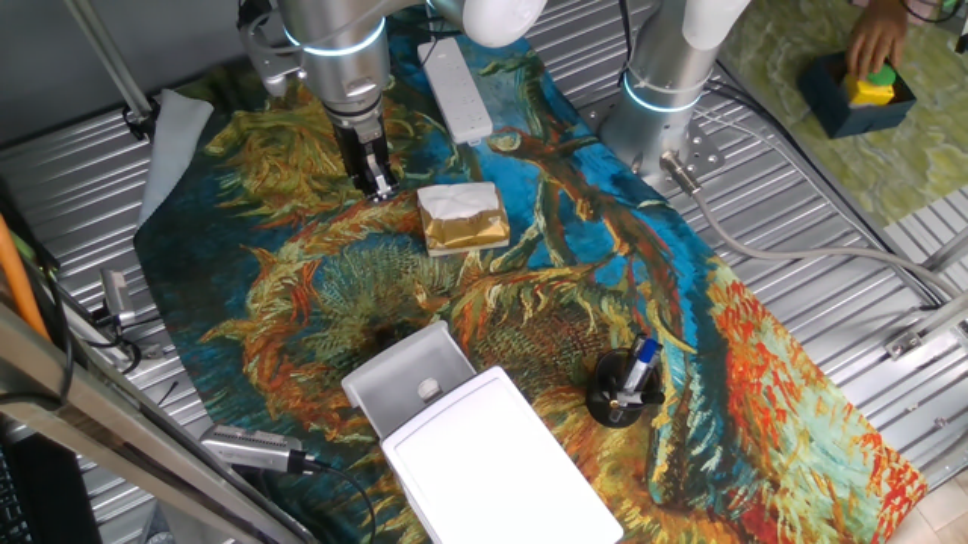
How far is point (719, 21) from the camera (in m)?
0.923
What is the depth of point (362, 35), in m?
0.674
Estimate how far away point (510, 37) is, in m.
0.653
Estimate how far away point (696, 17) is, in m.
0.900
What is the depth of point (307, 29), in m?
0.653
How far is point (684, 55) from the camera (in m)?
0.976
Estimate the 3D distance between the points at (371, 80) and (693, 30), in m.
0.461
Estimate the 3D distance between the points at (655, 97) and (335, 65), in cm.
55.2
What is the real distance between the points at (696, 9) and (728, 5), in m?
0.047
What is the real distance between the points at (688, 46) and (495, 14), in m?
0.446
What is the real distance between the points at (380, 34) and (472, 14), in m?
0.138
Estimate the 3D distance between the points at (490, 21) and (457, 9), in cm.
3.3
